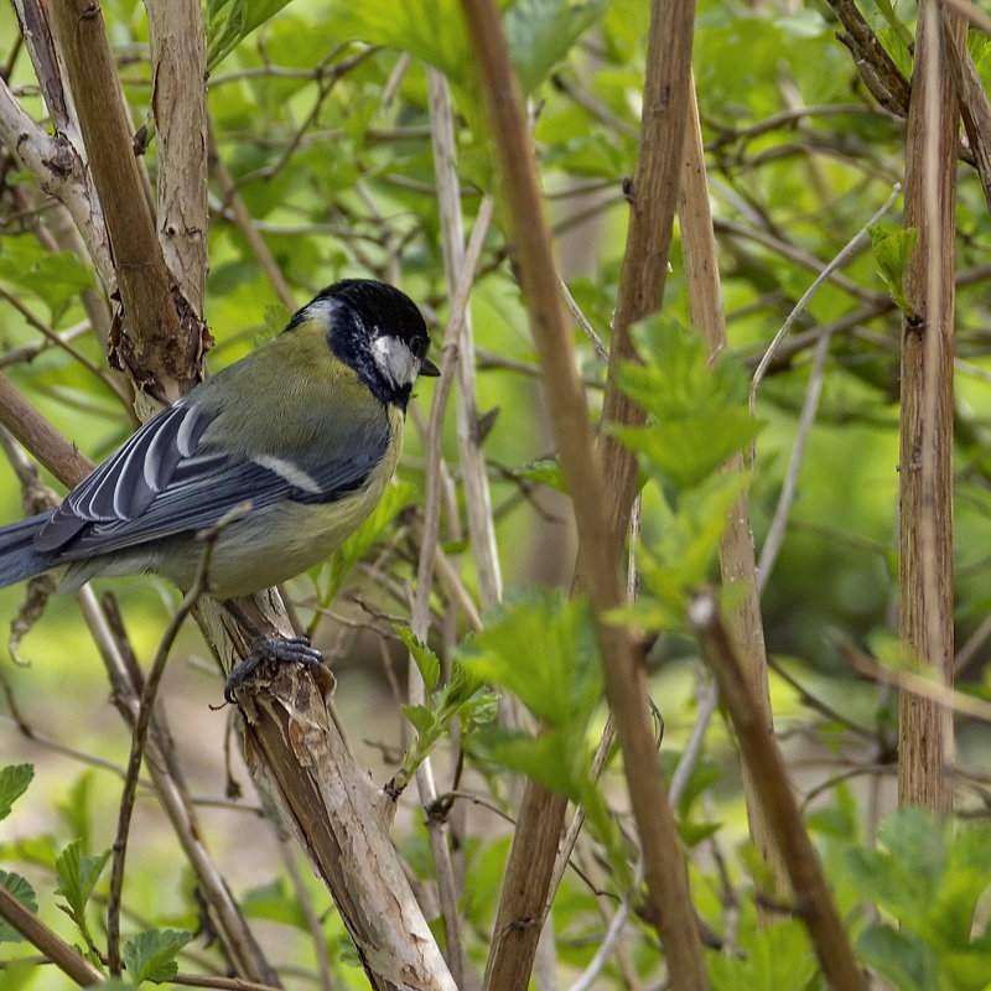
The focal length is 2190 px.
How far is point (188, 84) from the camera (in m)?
0.60
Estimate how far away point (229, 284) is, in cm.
77.4
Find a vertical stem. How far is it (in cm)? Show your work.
Pixel: (737, 513)
Endpoints: (689, 79), (778, 917)
Size in the image = sqrt((778 - 689)^2 + (917 - 79)^2) = 843 px
Actual size: about 20.5 cm
Distance from the camera = focal length * actual size / size in the image = 2190 * 20.5 / 843 = 53.3 cm
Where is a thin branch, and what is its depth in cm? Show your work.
Pixel: (141, 735)
Endpoints: (109, 970), (231, 512)
Size in the image = sqrt((231 - 109)^2 + (970 - 512)^2) = 474 px
Actual size: about 10.2 cm
Distance from the camera = focal length * actual size / size in the image = 2190 * 10.2 / 474 = 47.1 cm
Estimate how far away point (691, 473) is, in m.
0.41
